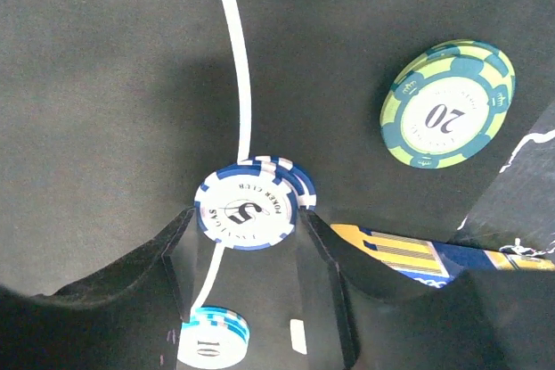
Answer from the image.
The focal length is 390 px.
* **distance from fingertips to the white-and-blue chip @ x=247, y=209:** 3 millimeters
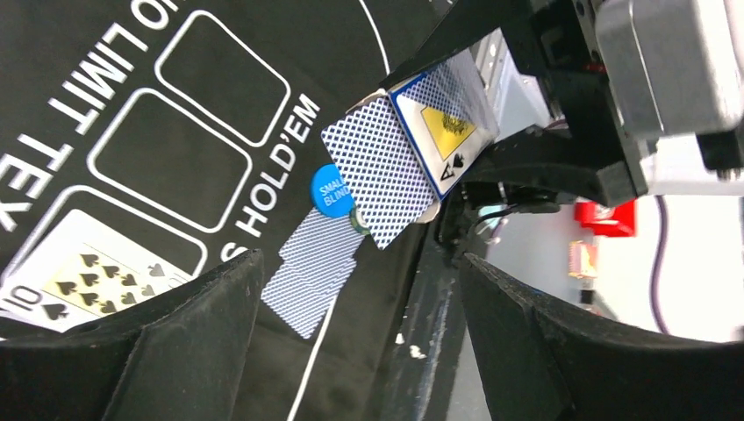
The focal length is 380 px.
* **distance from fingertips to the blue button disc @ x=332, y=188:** 209 millimeters
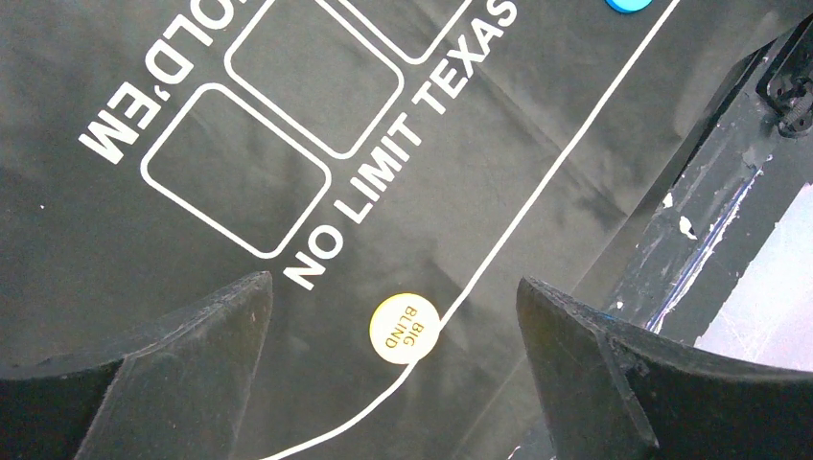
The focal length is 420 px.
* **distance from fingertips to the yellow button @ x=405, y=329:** 153 millimeters
